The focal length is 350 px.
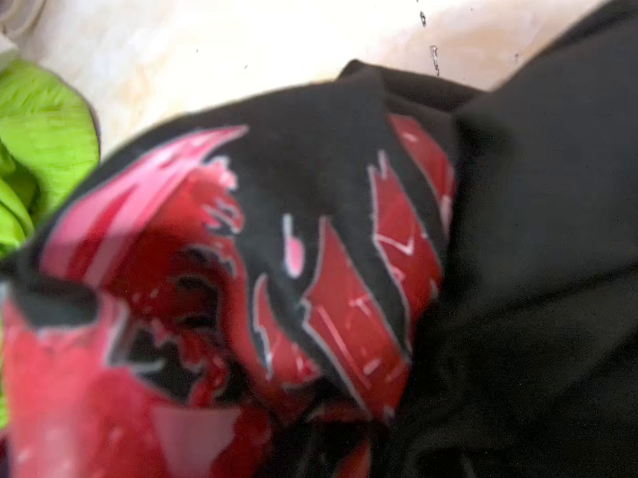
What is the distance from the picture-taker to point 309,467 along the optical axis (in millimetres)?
72

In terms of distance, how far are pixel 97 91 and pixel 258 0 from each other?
141 millimetres

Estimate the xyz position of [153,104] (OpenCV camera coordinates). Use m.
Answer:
(-0.103, -0.083, 0.245)

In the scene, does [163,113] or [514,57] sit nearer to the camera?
[514,57]

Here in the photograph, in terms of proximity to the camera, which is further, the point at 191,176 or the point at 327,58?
the point at 327,58

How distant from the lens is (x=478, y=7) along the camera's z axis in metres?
0.14

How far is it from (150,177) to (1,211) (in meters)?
0.24

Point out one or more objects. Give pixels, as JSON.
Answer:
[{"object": "cloth", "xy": [369, 287]}]

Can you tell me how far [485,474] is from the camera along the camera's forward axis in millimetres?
63

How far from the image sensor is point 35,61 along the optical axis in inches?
12.85

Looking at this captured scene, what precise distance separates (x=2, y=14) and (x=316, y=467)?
45.5 cm

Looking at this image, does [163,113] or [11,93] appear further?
[11,93]

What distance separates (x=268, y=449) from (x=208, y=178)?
0.05 metres

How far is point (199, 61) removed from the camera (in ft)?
0.75

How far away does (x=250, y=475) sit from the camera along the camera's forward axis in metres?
0.07

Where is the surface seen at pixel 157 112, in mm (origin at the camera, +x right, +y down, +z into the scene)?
(-99, -77, 242)

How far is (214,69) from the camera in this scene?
221 mm

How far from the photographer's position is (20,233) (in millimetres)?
249
